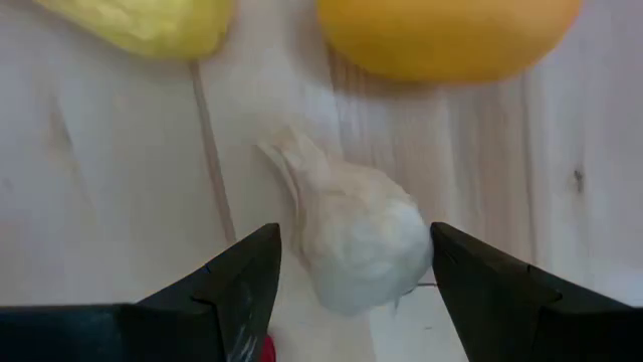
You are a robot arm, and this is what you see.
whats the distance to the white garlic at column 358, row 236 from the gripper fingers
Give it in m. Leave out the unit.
0.015
